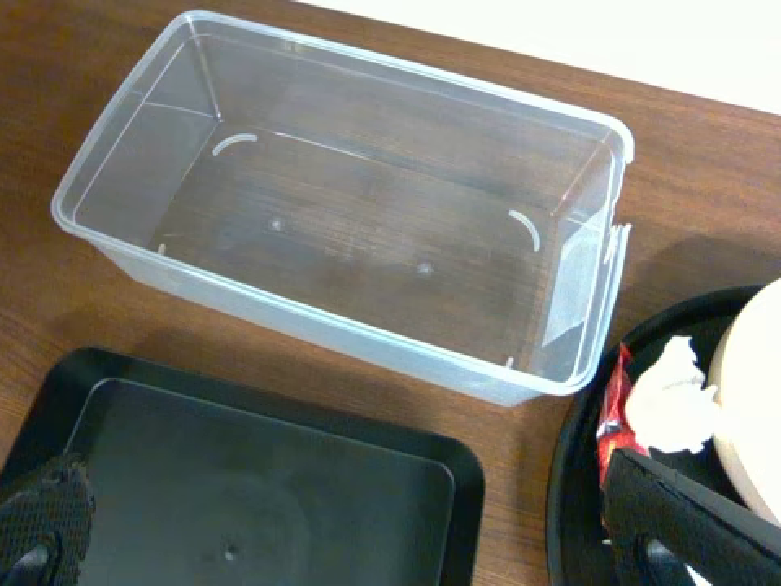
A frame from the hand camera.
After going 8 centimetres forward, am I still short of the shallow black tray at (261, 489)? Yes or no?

Yes

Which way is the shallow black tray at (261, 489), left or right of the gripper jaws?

left

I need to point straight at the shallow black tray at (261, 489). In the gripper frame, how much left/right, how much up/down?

Left 5.6 centimetres, down 18.3 centimetres

